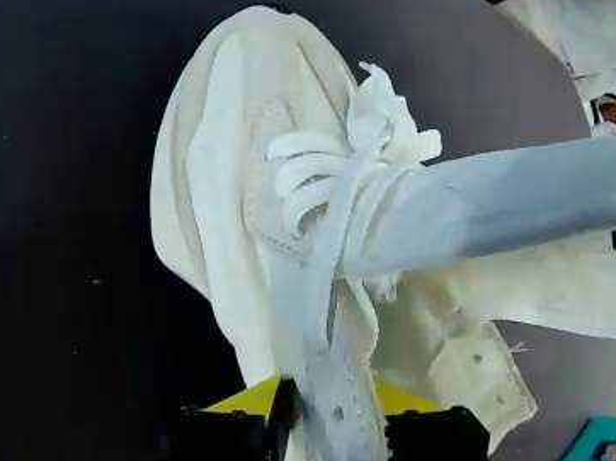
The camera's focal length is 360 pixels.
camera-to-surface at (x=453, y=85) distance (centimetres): 29.1
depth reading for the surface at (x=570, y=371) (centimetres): 34.1
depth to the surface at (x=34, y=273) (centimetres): 12.3
